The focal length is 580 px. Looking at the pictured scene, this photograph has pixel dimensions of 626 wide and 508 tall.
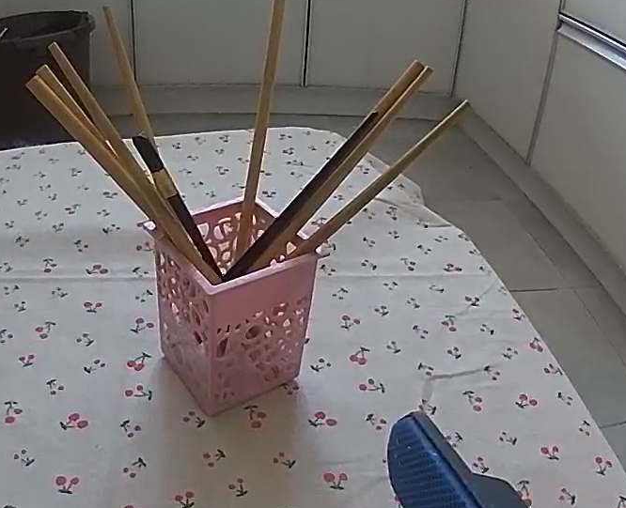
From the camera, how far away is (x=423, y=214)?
1.896ft

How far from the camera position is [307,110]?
4.664ft

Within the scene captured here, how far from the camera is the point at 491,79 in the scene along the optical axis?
4.194ft

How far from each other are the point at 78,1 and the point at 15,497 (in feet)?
3.79

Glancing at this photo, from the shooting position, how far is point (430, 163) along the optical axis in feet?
4.30

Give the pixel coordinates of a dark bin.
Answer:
(25,62)

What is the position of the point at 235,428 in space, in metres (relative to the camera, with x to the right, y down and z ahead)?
(-0.044, 0.105, 0.337)

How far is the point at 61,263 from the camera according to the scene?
1.440 ft

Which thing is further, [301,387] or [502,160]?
[502,160]

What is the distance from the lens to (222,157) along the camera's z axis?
610 mm

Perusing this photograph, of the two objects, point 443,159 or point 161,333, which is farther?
point 443,159

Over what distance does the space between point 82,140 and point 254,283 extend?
4.60 inches

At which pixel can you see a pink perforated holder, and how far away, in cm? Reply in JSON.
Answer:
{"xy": [234, 306], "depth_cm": 30.0}

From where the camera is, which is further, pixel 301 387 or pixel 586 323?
pixel 586 323

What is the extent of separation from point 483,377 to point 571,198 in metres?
0.76

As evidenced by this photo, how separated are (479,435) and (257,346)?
0.16m

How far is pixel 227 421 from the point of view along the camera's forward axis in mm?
341

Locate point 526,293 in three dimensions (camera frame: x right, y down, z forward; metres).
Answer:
(0.371, 0.064, 0.947)

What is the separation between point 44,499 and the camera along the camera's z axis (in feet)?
0.89
